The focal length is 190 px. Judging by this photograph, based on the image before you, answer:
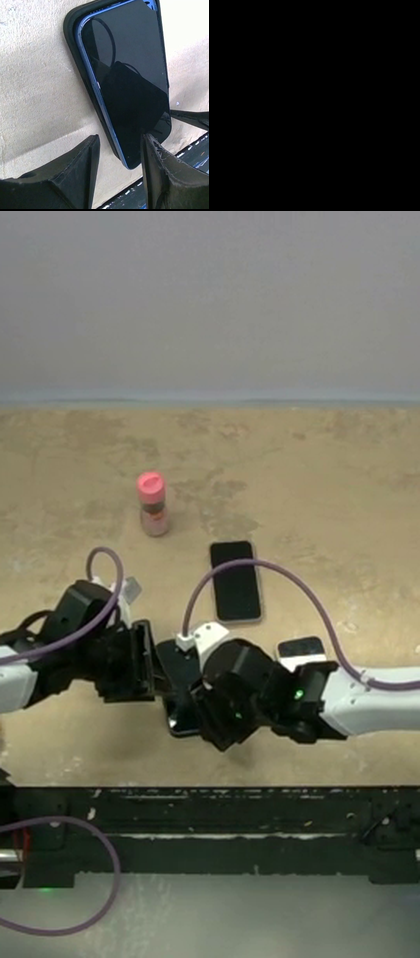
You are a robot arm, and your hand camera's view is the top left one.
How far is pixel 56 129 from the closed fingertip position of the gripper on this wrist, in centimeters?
5.0

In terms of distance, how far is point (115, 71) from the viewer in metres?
0.141

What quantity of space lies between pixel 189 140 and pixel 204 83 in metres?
0.100

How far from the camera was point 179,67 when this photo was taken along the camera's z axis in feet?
0.642

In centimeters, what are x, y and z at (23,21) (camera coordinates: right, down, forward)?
(-4.4, -4.6, 11.1)

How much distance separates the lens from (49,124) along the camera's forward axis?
14.6 cm

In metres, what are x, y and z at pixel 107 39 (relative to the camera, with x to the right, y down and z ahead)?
(0.002, -0.044, 0.128)

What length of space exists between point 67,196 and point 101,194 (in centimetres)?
16.1

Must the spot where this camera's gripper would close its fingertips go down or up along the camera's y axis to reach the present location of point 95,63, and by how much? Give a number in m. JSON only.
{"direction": "up", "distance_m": 0.054}

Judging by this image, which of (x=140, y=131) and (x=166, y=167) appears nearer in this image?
(x=166, y=167)

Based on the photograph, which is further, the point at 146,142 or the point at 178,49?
the point at 178,49

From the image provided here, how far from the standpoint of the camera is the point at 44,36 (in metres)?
0.119

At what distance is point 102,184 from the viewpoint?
0.211 m

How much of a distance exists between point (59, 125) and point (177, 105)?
0.479 feet

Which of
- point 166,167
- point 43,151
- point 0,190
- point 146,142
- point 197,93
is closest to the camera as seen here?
point 0,190

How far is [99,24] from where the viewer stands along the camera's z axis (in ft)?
0.398

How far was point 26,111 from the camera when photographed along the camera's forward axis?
0.437 ft

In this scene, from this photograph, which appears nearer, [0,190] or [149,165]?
[0,190]

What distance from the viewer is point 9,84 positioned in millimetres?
121

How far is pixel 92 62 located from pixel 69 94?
31mm

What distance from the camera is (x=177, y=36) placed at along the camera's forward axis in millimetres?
174

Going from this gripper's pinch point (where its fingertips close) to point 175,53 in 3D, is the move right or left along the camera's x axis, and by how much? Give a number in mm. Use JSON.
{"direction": "right", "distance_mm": 59}

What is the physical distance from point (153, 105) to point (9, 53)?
0.400ft

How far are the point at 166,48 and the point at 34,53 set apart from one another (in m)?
0.116

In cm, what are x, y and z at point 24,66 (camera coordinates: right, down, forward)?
(-4.7, -2.3, 12.1)

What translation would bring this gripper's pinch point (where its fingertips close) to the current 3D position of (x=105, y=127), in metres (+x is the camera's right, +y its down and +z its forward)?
(-0.012, -0.006, 0.016)

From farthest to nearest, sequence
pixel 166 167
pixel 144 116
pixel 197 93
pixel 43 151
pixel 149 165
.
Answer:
pixel 197 93 → pixel 144 116 → pixel 43 151 → pixel 149 165 → pixel 166 167
